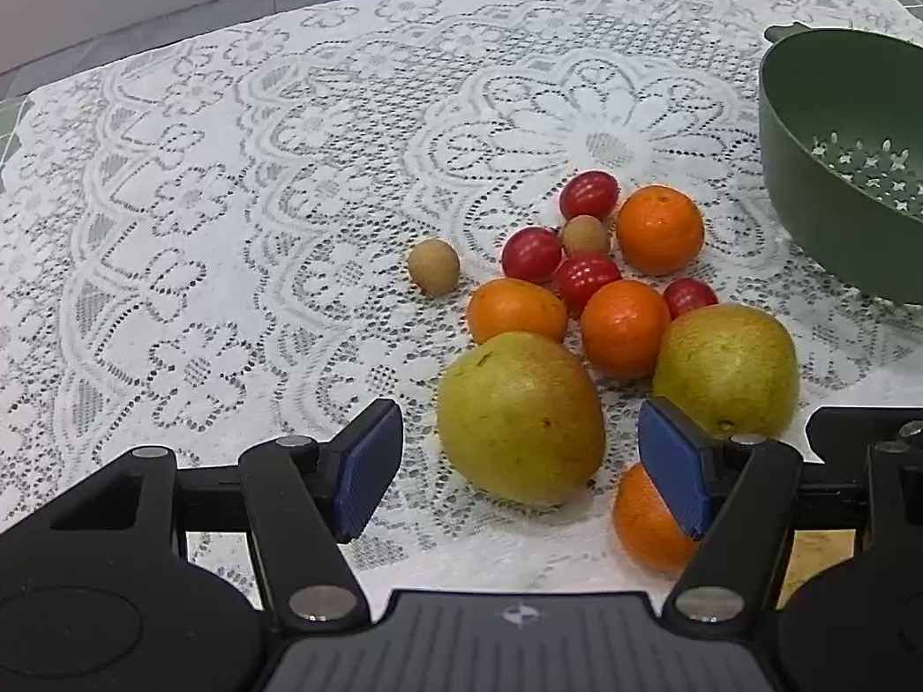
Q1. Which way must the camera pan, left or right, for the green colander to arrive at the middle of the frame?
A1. Right.

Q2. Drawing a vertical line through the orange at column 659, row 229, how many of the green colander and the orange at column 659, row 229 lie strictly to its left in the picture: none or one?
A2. None.

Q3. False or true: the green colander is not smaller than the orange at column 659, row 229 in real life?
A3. True.

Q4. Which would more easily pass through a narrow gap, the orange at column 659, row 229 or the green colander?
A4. The orange.

